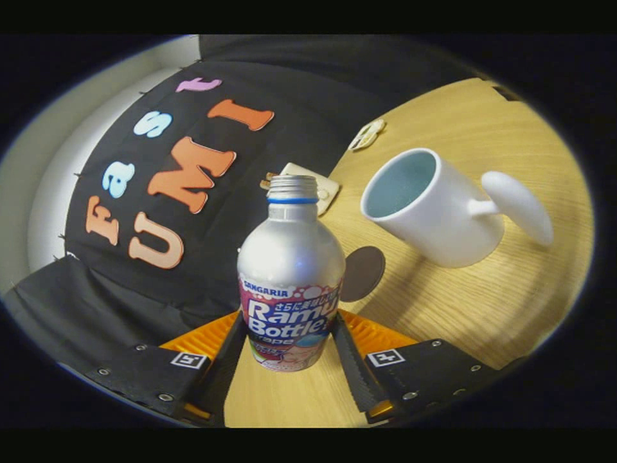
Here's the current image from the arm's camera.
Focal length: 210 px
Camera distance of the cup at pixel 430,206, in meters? 0.115 meters
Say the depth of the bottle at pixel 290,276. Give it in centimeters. 9.8 centimeters
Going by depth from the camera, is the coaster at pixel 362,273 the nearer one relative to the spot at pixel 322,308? no
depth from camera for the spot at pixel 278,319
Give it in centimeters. 10.6 centimeters
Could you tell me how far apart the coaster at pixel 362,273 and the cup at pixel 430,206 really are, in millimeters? 185 millimeters
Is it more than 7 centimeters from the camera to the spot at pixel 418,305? yes
